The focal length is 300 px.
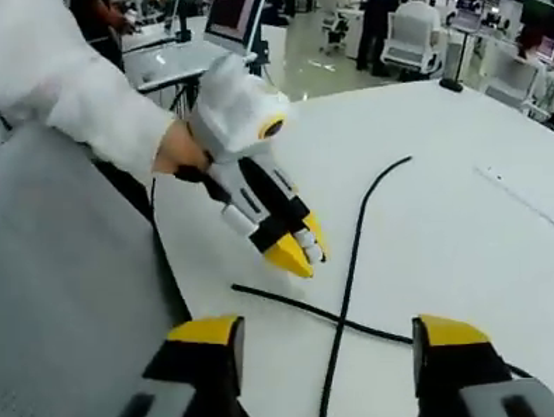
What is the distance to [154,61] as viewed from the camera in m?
0.635

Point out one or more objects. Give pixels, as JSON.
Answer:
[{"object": "cable", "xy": [355, 246]}]

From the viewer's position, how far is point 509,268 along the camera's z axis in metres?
0.315

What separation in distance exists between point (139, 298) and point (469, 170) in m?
0.600

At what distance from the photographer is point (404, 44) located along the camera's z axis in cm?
225.0

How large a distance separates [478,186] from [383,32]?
10.787ft

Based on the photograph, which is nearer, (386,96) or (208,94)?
(208,94)

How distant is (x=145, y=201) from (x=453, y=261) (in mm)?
486

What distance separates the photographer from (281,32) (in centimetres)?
187.5

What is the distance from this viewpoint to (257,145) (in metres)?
0.253

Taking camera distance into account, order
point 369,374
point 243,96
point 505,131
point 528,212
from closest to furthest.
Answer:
point 243,96 → point 369,374 → point 528,212 → point 505,131

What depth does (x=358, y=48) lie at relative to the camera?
11.717 feet

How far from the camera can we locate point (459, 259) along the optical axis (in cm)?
34.2

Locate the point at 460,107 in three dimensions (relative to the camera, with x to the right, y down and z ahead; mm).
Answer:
(569, -319, 761)

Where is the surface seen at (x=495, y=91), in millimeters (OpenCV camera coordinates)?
(1695, -922, 1731)

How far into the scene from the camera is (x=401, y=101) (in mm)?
771

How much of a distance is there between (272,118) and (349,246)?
217 millimetres

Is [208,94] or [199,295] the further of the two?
[199,295]
